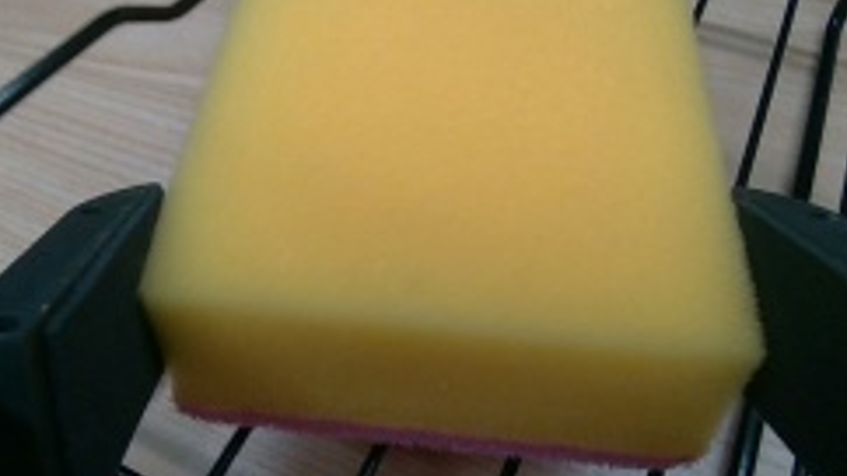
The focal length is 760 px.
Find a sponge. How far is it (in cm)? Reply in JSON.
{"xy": [446, 271], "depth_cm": 7.6}
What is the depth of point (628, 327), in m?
0.073
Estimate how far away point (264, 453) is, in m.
0.138
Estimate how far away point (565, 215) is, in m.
0.080
